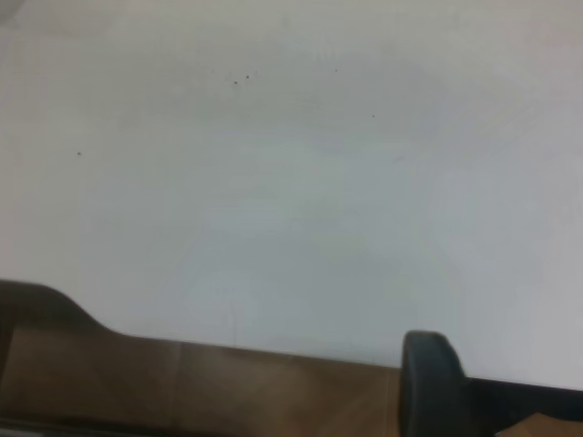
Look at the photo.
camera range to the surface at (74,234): 15.5 inches
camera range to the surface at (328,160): 16.2 inches
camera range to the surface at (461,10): 17.2 inches
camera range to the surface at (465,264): 15.7 inches
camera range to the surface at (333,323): 15.3 inches
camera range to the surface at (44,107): 16.2 inches
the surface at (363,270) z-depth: 15.6 inches
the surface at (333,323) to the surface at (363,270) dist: 1.5 inches
